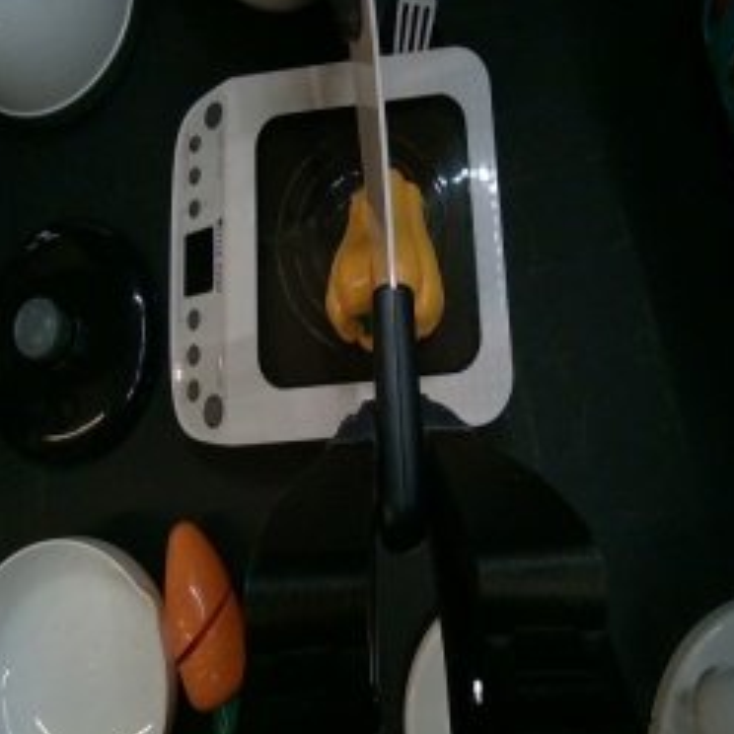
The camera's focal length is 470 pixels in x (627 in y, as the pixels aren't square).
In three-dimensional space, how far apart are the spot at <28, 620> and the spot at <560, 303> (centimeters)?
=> 33.5 centimeters
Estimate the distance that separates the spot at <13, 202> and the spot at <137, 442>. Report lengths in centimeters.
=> 15.8 centimeters
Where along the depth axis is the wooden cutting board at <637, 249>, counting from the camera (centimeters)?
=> The camera can't see the wooden cutting board from here.
